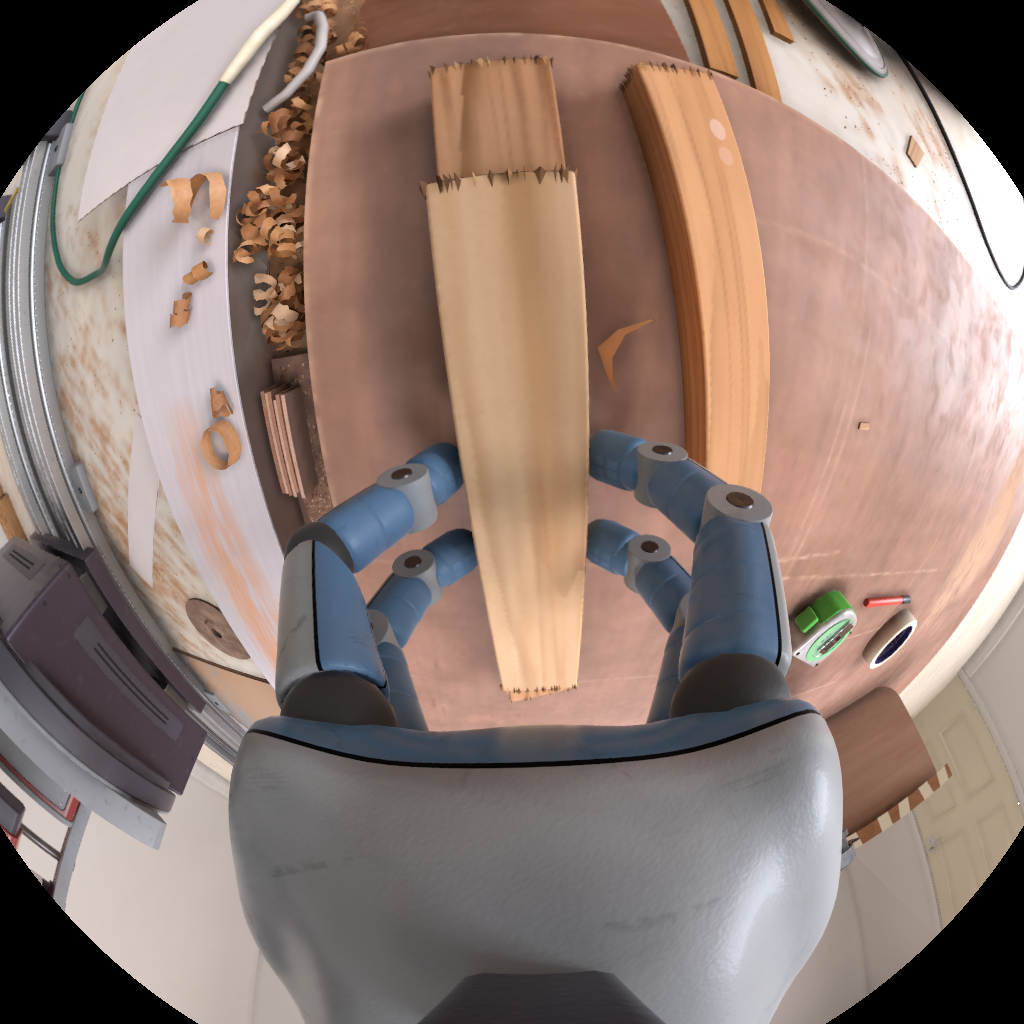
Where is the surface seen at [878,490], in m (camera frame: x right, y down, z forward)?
(0.285, -0.017, 0.178)

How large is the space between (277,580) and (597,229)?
0.265 meters

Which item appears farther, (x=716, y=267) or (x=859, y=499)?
(x=859, y=499)

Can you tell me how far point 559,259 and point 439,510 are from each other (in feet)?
0.463

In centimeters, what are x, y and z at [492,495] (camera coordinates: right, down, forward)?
(-0.6, -0.5, 11.6)

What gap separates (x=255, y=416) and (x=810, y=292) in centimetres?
30.2

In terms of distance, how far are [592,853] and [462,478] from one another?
0.367 feet

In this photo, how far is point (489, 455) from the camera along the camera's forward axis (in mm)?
109

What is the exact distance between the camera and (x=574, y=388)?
97 mm

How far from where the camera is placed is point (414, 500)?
0.331ft

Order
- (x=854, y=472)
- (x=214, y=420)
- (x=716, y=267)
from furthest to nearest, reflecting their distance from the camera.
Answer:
1. (x=854, y=472)
2. (x=214, y=420)
3. (x=716, y=267)

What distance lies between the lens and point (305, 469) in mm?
180

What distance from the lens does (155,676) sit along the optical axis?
313 mm

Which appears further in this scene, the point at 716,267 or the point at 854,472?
the point at 854,472

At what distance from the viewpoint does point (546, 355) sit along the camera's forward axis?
3.65 inches

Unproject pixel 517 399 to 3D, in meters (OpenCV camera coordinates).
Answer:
(0.002, -0.032, 0.100)

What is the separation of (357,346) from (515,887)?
0.182 m

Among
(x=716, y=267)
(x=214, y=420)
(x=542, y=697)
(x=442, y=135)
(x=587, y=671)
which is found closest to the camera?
(x=442, y=135)

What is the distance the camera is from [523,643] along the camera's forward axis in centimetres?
15.6

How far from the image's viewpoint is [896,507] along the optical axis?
18.5cm

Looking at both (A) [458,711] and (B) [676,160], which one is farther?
(A) [458,711]

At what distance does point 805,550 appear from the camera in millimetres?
207

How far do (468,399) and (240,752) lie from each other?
0.096 metres
